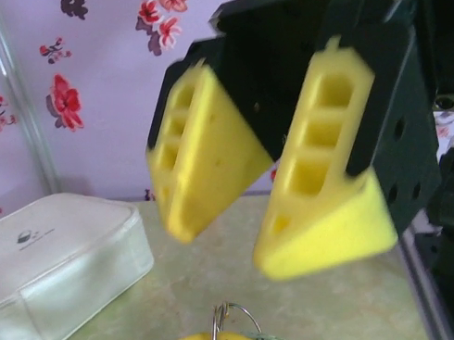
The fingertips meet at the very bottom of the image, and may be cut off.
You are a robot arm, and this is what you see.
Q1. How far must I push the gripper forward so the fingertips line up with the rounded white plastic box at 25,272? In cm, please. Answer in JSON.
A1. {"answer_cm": 25.3}

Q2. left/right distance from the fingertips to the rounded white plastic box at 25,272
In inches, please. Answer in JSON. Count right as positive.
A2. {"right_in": -8.4}

